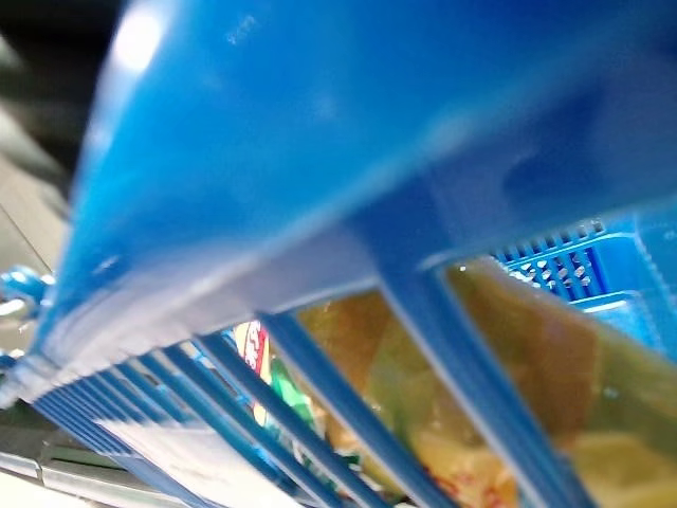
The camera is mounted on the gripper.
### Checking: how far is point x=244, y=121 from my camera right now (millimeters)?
79

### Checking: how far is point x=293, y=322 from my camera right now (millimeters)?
74

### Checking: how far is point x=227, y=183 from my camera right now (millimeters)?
77

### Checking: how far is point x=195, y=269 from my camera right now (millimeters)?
87

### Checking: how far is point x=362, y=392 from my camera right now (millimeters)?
84

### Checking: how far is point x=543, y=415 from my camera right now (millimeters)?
73

